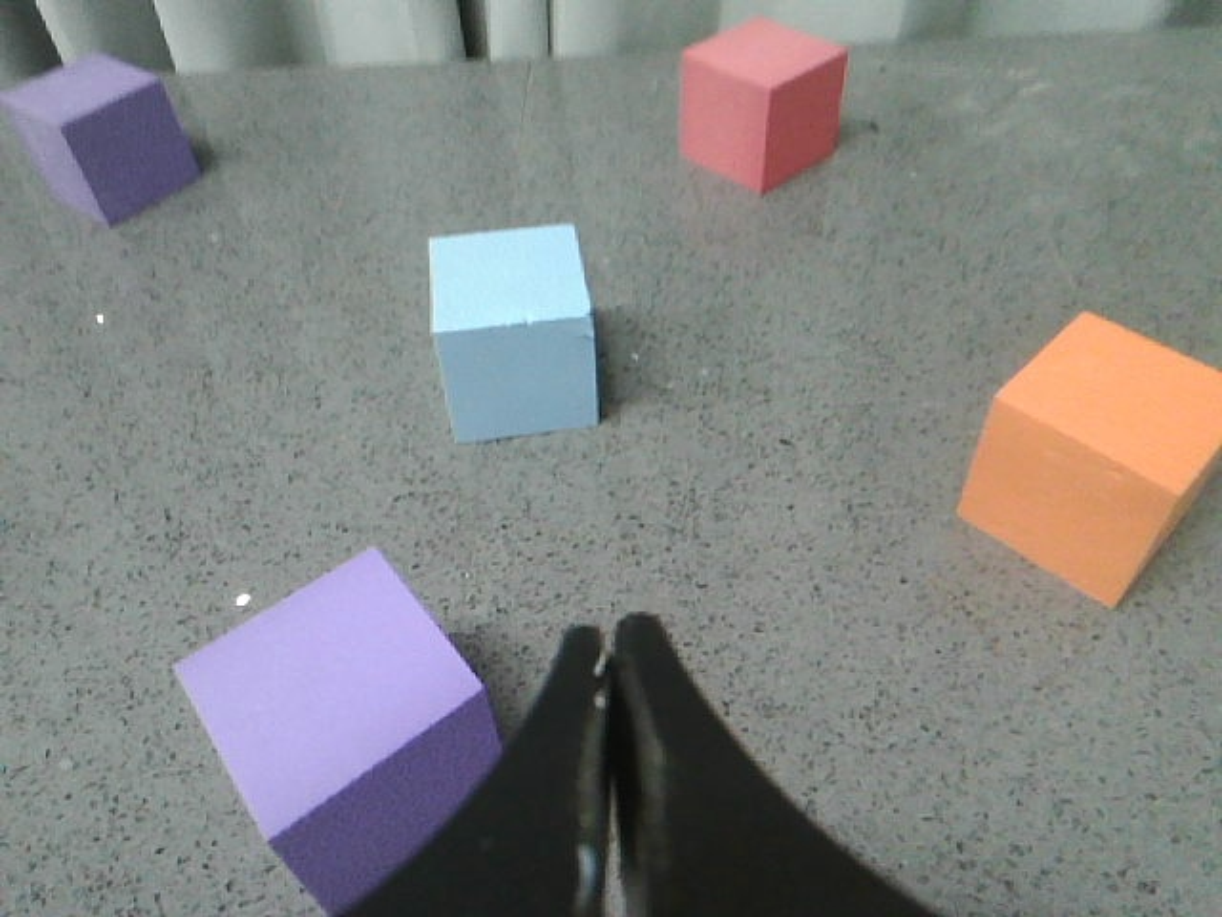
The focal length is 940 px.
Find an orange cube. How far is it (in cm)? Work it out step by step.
Position in the image: (1100, 440)
Edge pixels: (1030, 558), (1156, 344)
Apparent span = sqrt((1156 - 1030)^2 + (558 - 344)^2) = 248 px
True span ≈ 8.2 cm
Depth = focal length * true span / apparent span = 940 * 8.2 / 248 = 31.1 cm
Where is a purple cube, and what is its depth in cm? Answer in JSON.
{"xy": [346, 717], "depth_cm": 23.9}
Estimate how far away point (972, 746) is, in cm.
28.9
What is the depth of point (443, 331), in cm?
34.2
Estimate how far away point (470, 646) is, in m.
0.320
